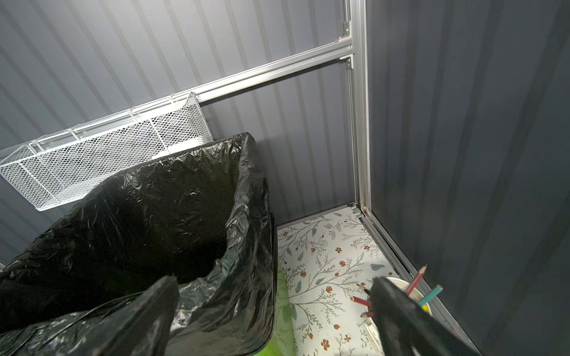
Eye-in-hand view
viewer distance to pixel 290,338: 0.399 m.
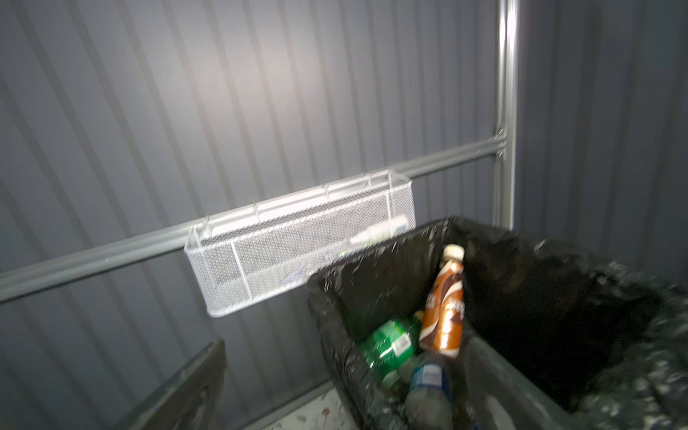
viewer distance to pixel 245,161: 0.453 m.
